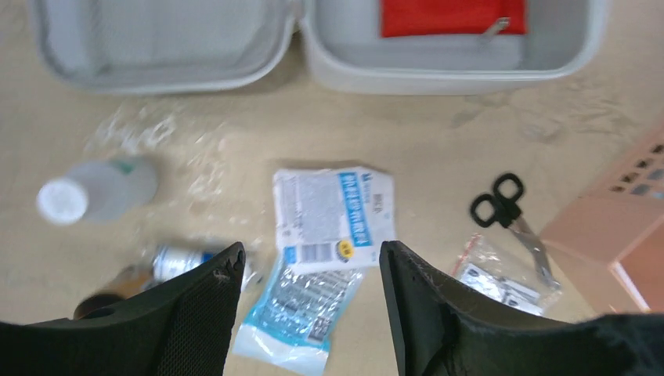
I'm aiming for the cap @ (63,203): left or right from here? I'm going with left.
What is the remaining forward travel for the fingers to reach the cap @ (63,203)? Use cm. Close to 5.3 cm.
